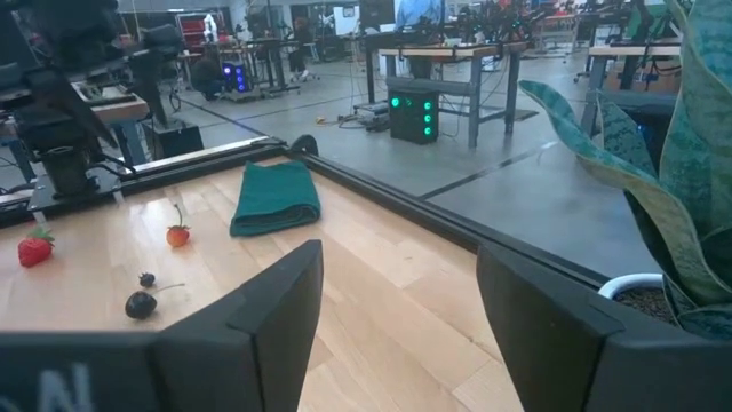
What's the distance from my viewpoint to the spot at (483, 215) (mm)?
2135 mm
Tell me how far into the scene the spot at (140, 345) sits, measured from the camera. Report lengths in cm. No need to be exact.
4 cm
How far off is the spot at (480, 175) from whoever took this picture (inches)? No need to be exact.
105 in
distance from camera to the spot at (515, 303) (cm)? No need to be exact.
8 cm
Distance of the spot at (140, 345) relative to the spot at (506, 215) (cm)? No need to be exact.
224 cm
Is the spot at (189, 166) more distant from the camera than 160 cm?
no
